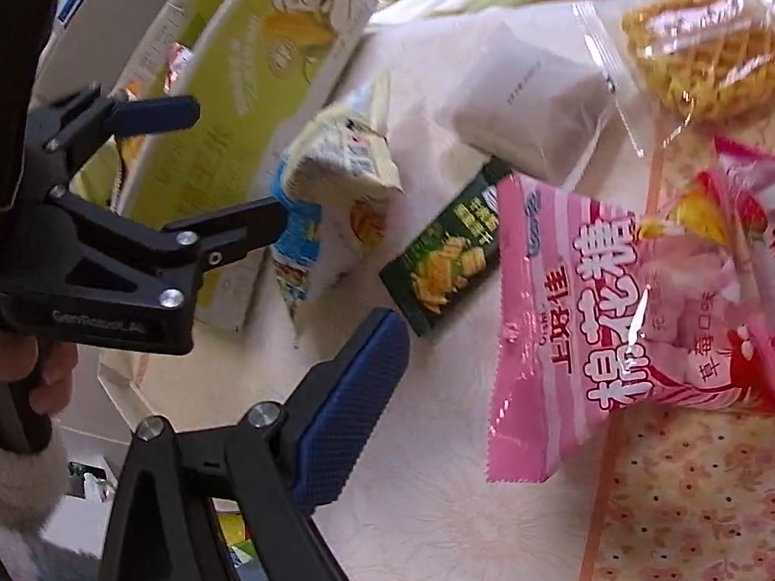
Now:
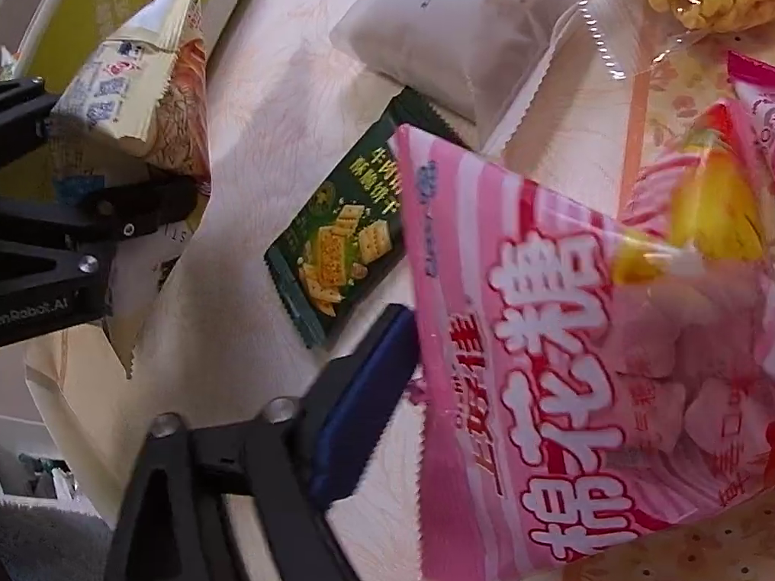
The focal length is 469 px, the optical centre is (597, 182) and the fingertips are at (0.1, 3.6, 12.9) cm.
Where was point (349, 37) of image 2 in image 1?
[451, 119]
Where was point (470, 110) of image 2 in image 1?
[543, 173]
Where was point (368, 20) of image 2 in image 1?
[467, 109]
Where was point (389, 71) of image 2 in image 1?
[480, 144]
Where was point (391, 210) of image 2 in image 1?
[486, 241]
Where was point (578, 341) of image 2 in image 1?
[621, 270]
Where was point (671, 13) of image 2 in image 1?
[676, 109]
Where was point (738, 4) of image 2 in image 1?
[721, 100]
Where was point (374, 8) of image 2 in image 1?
[471, 100]
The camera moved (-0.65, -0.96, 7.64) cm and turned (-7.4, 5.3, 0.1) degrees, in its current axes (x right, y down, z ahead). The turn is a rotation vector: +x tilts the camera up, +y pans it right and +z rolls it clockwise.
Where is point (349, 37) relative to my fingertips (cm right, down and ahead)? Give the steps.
Same point in image 1: (451, 119)
Lens distortion: too large to triangulate
Estimated depth ~ 16.1 cm
Right of the camera ~ -9.9 cm
Down from the camera ~ -5.8 cm
Offset = (right, down, depth) - fingertips = (-9.9, -5.8, 16.1) - (0.1, 3.6, 12.9) = (-10.0, -9.4, 3.2) cm
Would the fingertips close on that exact spot? no
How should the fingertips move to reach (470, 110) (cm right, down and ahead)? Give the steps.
Same point in image 1: (543, 173)
Lens distortion: too large to triangulate
Estimated depth ~ 15.2 cm
Right of the camera ~ -4.3 cm
Down from the camera ~ -2.4 cm
Offset = (right, down, depth) - fingertips = (-4.3, -2.4, 15.2) - (0.1, 3.6, 12.9) = (-4.4, -6.0, 2.3) cm
Would the fingertips close on that exact spot? no
